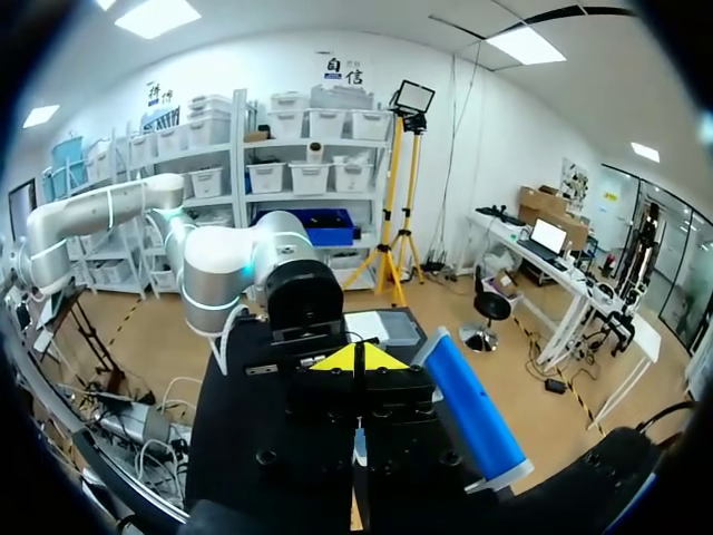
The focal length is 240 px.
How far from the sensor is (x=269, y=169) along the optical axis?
156.8 cm

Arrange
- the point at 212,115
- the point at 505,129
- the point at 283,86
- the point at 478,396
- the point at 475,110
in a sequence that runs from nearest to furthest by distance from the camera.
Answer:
the point at 478,396
the point at 212,115
the point at 283,86
the point at 475,110
the point at 505,129

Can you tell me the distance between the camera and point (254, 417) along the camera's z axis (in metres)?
0.43

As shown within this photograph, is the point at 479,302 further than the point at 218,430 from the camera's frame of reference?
Yes

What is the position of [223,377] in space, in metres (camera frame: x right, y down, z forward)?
(-0.383, 0.325, 0.513)

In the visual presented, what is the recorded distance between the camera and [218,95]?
122.1 centimetres

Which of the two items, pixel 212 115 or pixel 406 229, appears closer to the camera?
pixel 212 115

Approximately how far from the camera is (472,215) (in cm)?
223.0

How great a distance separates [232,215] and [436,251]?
2.24 meters

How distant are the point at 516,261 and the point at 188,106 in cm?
387.0

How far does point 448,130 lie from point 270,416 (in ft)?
8.81

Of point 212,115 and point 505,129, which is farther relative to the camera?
point 505,129

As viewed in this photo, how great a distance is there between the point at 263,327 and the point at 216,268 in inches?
20.35

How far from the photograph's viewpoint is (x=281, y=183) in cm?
166.7

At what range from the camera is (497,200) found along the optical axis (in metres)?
2.61

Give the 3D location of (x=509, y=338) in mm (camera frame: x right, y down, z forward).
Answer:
(1335, 700, 1726)

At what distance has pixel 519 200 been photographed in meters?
2.62

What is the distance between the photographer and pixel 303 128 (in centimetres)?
161.7

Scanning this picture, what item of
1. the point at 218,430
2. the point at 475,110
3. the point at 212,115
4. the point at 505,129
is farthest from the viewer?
the point at 505,129

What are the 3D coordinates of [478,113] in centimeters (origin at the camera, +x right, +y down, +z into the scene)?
(134.8, -169.2, 206.8)

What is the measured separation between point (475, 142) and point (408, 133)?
2.849 feet

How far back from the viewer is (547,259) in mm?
1430

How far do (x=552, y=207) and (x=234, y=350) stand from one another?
3.68 meters
